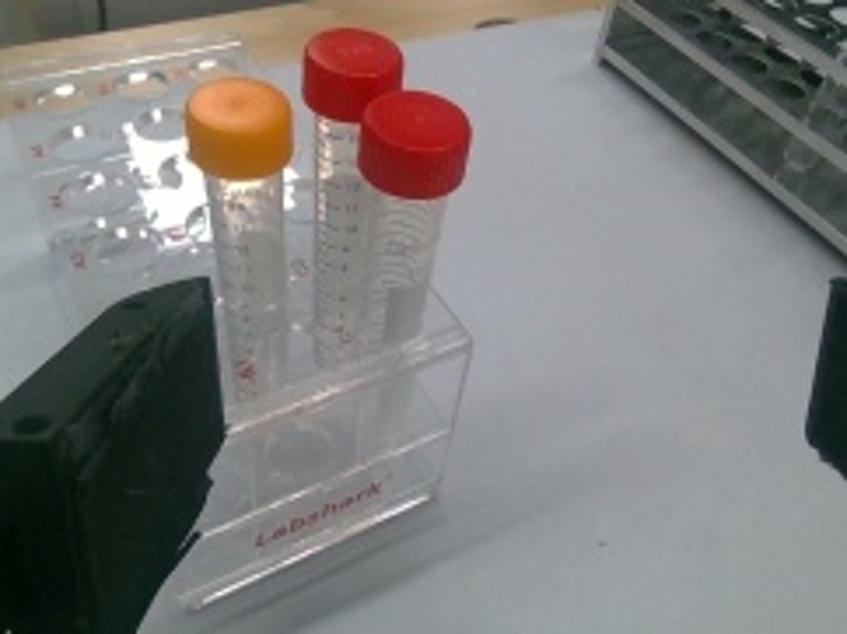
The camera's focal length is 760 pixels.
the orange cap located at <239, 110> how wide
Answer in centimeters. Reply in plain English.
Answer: Edge to edge, the orange cap located at <239, 110> spans 1.9 cm.
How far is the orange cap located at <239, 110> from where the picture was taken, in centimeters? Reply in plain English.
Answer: The distance between the lens and the orange cap located at <239, 110> is 14.6 cm.
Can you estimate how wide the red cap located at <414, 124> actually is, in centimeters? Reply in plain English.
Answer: A gripper closing on the red cap located at <414, 124> needs an opening of about 2.0 cm.
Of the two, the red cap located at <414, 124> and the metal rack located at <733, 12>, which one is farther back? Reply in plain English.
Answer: Of the red cap located at <414, 124> and the metal rack located at <733, 12>, the one sitting further away is the metal rack.
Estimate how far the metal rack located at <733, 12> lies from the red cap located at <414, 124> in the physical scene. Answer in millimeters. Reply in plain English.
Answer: In the real scene, the red cap located at <414, 124> and the metal rack located at <733, 12> are separated by 263 mm, point to point.
